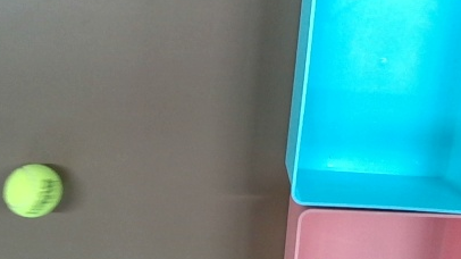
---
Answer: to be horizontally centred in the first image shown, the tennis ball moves right.
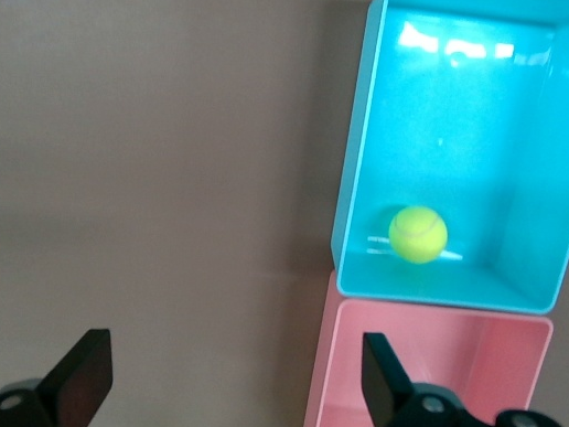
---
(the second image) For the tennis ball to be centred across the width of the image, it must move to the left.
